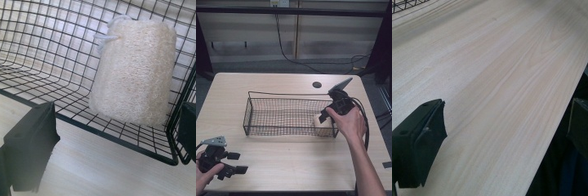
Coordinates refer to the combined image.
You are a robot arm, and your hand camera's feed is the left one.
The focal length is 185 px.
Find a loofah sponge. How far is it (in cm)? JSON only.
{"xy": [131, 72], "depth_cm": 13.6}
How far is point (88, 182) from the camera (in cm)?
22.5
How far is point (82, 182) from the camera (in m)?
0.227
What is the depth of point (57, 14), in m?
0.212
